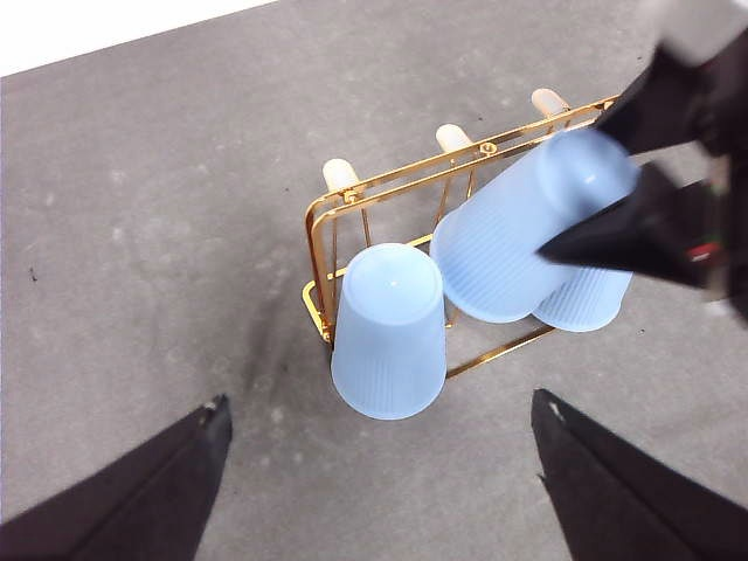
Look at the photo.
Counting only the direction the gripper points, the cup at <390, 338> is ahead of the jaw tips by 15.1 centimetres.
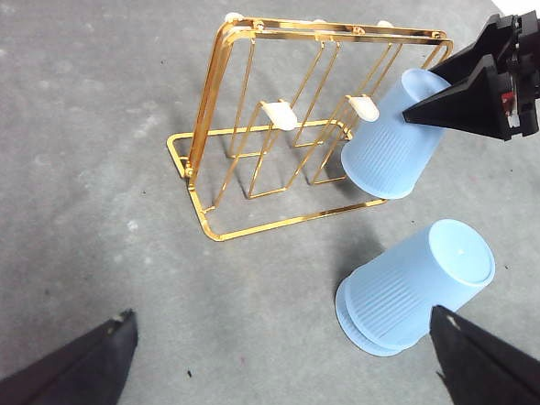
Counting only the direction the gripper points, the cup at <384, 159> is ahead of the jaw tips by 28.4 centimetres.
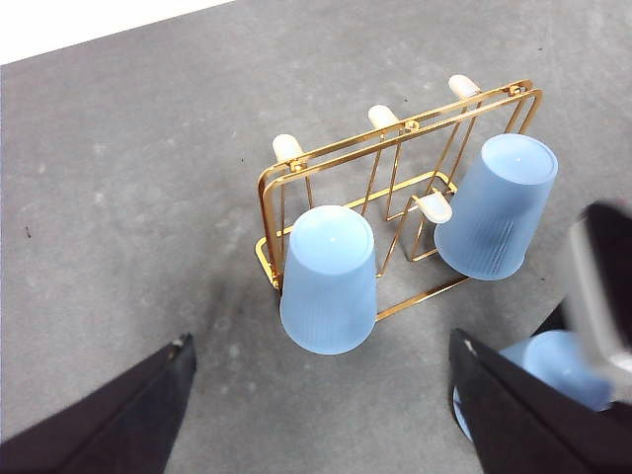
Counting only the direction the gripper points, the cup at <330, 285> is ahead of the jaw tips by 15.1 centimetres.
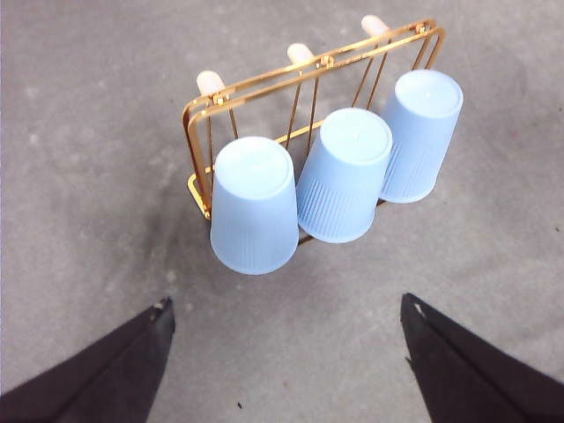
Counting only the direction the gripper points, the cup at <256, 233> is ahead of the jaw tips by 16.3 centimetres.
